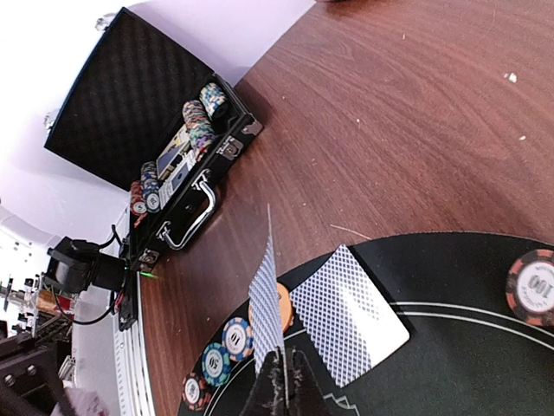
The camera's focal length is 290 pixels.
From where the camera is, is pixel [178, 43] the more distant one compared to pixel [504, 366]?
Yep
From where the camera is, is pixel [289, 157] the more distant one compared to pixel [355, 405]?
Yep
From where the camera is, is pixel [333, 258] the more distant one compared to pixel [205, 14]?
Nope
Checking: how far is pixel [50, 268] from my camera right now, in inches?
14.2 inches
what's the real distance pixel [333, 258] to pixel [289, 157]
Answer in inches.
5.0 inches
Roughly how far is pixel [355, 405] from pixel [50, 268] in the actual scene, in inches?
18.2 inches
